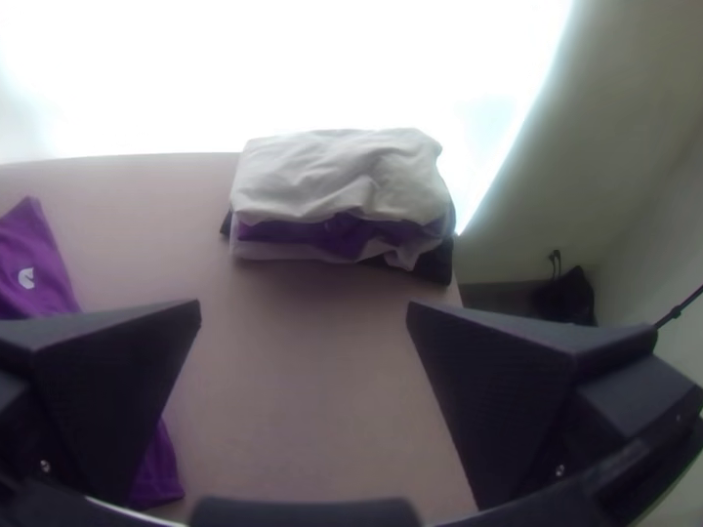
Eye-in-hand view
Which is the more faraway one, the point at <453, 197> or the point at <127, 244>?
point at <453, 197>
What's the distance from my viewpoint to the point at <452, 291>? [mm] A rough figure will do.
488
Is the gap between the camera and the point at <388, 293> smaller than 800 millimeters?
Yes
Determine whether the point at <154, 478> is positioned at a distance of less than 500 millimeters from the camera.
Yes
For the log: distance between the point at <127, 244> and the point at <452, 291>? [mm] A rough figure will do.
502
Q: distance between the point at <207, 360> and the point at <453, 197>? [mm] A rough figure will do.
794
How much distance separates the camera from the point at <152, 18>? [mm] A rough figure will do.
416
Would you say the point at <207, 360> lies more than 700 millimeters from where the camera is?
No
